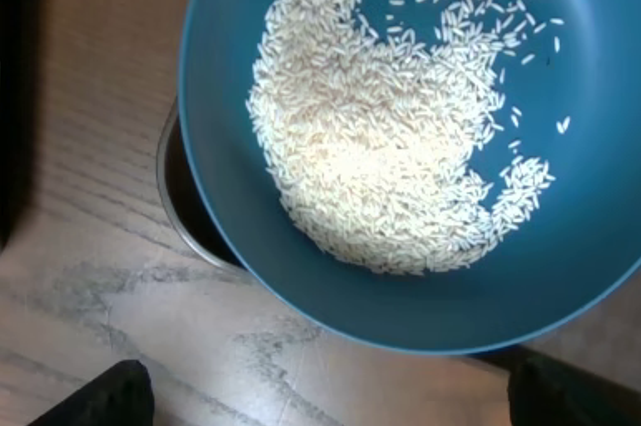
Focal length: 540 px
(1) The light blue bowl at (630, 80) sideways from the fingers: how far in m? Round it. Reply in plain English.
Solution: 0.13 m to the right.
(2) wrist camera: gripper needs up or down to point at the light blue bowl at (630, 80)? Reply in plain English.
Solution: Go up to aim at the light blue bowl at (630, 80).
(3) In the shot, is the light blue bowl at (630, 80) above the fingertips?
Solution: Yes.
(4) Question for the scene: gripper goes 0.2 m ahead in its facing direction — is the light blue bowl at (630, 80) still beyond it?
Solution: no
